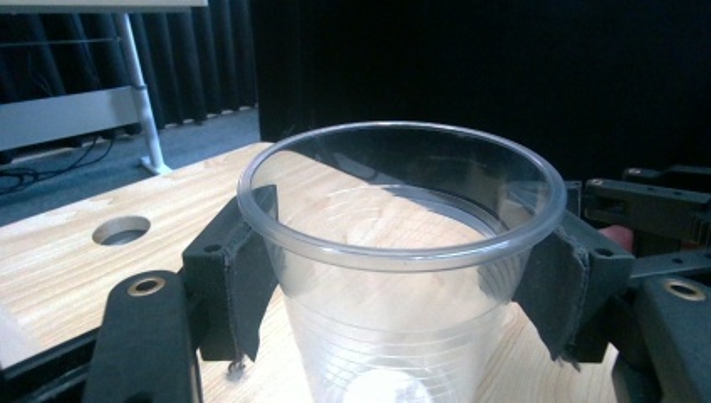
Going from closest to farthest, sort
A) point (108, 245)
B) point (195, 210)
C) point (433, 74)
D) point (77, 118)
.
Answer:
point (108, 245) → point (195, 210) → point (433, 74) → point (77, 118)

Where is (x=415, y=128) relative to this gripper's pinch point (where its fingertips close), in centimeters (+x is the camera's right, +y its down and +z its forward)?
(1.0, -3.1, 1.1)

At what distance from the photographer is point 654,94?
790mm

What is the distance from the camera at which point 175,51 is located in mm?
1990

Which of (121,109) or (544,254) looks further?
(121,109)

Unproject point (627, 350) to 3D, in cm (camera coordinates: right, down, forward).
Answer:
(5.1, 2.8, 6.7)

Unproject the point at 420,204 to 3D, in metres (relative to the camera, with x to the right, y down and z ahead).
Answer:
(0.025, 0.001, 0.136)

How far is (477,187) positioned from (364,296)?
0.06m

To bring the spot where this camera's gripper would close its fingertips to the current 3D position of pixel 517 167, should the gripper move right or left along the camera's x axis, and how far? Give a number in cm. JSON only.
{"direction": "right", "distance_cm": 3.2}

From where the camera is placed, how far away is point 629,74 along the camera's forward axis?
2.647 feet

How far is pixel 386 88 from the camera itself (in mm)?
1284

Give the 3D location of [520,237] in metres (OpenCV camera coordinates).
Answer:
(0.030, 0.007, 0.065)

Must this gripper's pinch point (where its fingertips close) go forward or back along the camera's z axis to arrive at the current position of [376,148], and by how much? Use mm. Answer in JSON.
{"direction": "forward", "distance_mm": 18}

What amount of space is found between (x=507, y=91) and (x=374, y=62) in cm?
48.1

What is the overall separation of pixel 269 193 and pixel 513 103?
1.05 m

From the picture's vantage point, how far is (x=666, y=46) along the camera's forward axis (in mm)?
753

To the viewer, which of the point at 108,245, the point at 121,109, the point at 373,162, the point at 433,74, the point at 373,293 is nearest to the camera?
the point at 373,293

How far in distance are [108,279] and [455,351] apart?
31.8 cm

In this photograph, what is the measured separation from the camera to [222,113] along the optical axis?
2345 mm

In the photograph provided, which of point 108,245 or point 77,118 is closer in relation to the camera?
point 108,245

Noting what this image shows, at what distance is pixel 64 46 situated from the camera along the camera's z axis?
5.341 ft

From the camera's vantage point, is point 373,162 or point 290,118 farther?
point 290,118

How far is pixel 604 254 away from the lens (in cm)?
7.1

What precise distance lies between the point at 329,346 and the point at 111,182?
1830mm

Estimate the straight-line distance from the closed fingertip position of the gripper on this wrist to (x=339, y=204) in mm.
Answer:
25

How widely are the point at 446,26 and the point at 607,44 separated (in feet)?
1.37

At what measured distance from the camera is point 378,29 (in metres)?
1.22
